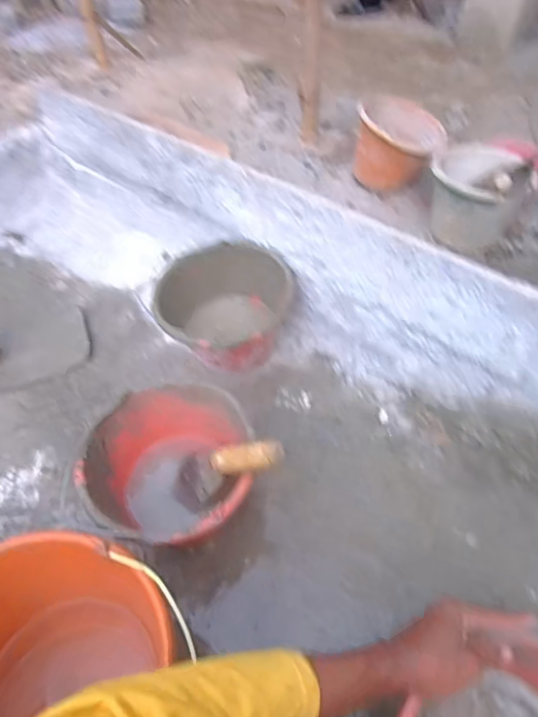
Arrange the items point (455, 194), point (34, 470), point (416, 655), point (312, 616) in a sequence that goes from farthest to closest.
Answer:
1. point (455, 194)
2. point (34, 470)
3. point (312, 616)
4. point (416, 655)

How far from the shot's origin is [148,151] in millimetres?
1027

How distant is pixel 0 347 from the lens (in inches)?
41.35

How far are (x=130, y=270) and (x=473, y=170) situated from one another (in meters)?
1.004

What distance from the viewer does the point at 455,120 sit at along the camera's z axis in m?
2.176

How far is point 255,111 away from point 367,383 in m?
1.769

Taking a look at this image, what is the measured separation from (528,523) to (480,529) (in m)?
0.072

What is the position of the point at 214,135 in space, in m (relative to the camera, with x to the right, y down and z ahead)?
(-0.223, -0.918, 1.936)

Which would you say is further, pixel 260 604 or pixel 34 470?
pixel 34 470

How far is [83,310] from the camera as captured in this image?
42.17 inches

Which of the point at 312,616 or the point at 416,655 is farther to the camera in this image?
the point at 312,616

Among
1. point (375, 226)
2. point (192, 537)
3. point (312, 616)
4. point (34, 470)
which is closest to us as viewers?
point (192, 537)

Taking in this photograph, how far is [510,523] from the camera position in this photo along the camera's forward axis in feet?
2.339

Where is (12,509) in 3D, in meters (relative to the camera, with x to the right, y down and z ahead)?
(-0.426, 0.251, 0.782)

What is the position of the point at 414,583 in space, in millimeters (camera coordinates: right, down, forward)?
(209, 321, 673)

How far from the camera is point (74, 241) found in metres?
1.250

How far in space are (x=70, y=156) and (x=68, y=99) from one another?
0.448ft

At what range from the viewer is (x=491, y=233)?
1.311m

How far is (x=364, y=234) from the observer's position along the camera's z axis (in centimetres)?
75.5

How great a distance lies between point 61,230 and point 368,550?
3.652 feet

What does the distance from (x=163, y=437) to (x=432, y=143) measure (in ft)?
4.486

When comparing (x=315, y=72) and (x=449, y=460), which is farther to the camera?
(x=315, y=72)

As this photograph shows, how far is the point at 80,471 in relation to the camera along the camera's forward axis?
634 mm
